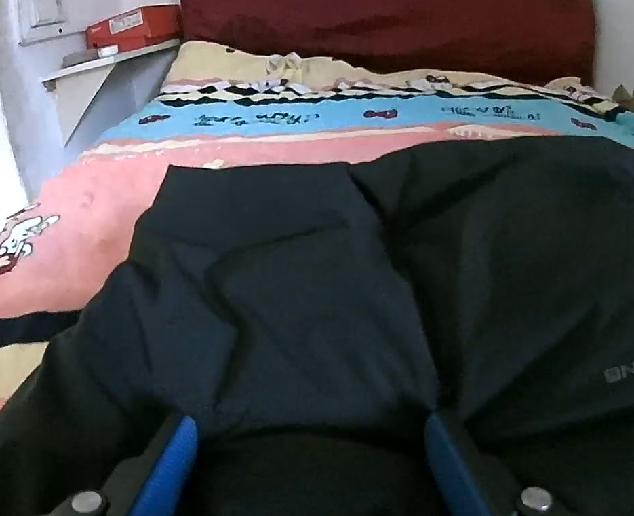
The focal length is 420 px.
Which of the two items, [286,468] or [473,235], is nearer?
[286,468]

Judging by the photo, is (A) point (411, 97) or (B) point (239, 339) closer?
(B) point (239, 339)

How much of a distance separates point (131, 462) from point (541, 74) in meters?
1.567

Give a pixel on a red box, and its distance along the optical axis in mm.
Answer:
[131, 24], 1024 mm

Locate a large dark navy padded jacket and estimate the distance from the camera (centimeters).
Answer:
(452, 285), 13.3 centimeters

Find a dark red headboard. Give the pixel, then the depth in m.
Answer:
(384, 0), 1.134 m

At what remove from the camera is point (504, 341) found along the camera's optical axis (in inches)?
4.60

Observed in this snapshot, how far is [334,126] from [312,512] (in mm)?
739

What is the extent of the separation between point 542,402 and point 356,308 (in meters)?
0.066

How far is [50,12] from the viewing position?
82.4 centimetres

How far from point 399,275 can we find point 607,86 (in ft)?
5.273

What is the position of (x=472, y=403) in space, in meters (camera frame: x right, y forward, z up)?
(0.045, 0.109, -0.041)

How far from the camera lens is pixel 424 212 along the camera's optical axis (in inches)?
6.39

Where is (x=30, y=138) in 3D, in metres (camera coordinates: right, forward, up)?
(-0.748, 0.881, 0.341)

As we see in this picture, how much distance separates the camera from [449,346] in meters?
0.122

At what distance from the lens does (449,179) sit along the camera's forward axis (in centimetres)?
16.7

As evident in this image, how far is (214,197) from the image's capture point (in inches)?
7.28

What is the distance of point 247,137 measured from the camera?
704 millimetres

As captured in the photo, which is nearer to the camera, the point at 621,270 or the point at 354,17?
the point at 621,270

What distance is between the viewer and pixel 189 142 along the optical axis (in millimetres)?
684
